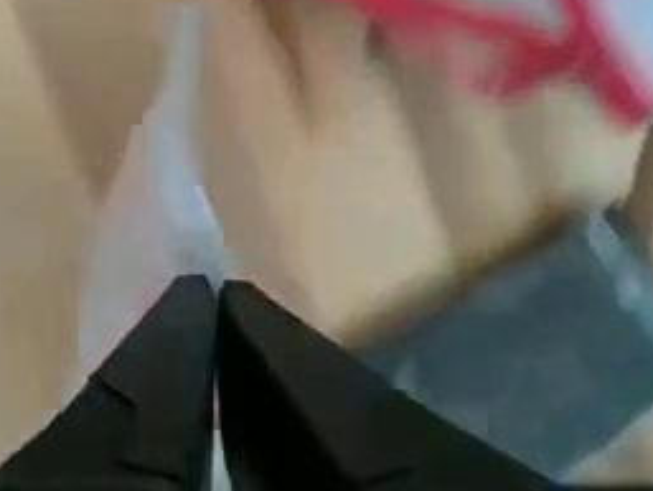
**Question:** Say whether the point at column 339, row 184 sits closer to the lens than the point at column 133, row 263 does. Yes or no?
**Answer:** no

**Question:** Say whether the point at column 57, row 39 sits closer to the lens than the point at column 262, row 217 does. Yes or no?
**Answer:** yes

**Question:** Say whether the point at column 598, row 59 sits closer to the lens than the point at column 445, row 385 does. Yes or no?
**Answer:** yes

